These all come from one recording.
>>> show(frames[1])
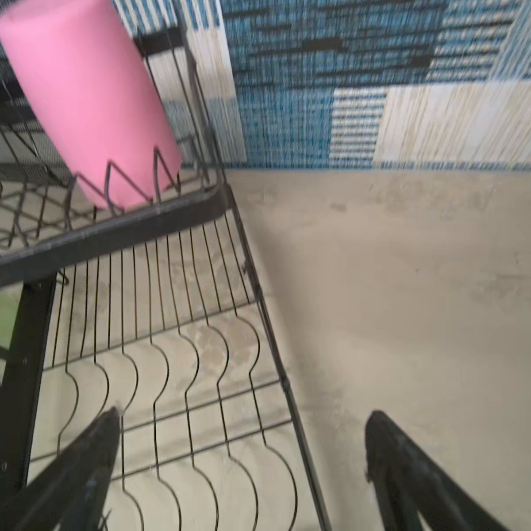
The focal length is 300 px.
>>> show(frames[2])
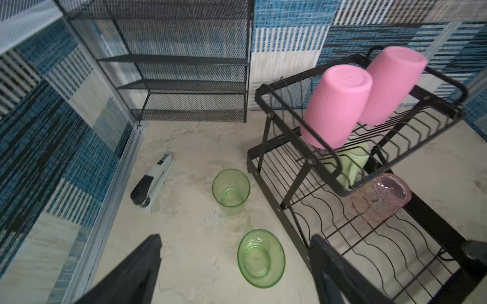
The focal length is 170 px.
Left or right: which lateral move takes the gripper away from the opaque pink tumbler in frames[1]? right
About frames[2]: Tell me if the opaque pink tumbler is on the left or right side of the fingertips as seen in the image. right
